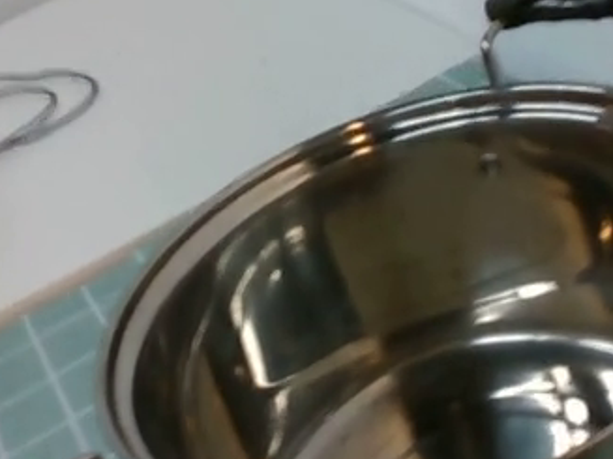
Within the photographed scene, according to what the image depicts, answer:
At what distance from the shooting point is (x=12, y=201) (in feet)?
2.802

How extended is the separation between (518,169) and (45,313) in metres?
0.336

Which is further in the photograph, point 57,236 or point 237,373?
point 57,236

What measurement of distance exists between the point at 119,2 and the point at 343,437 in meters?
0.735

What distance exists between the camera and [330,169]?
1.646ft

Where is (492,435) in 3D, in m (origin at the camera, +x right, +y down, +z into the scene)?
(0.082, 0.091, 0.494)

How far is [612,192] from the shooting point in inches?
18.49

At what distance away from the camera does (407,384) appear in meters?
0.523

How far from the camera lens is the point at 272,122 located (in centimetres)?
81.3

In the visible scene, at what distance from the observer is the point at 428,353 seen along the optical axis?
0.528 metres

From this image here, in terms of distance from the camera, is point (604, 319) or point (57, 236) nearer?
point (604, 319)

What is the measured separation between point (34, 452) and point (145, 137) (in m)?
0.335

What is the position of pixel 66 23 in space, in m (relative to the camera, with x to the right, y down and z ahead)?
(-0.235, -0.202, 1.143)

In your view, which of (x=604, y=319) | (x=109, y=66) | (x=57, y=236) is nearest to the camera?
(x=604, y=319)

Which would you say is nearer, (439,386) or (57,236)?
(439,386)

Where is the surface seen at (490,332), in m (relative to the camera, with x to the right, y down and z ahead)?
(0.085, 0.048, 0.521)

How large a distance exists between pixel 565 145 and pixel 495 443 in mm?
132

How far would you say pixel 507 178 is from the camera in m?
0.496

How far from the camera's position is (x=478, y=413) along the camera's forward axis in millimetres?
505

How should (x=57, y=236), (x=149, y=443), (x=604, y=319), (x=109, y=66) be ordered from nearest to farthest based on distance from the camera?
(x=149, y=443)
(x=604, y=319)
(x=57, y=236)
(x=109, y=66)

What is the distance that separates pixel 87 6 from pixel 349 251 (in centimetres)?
73.1

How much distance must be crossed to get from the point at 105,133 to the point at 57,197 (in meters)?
0.086

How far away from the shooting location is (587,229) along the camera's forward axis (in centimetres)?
48.5
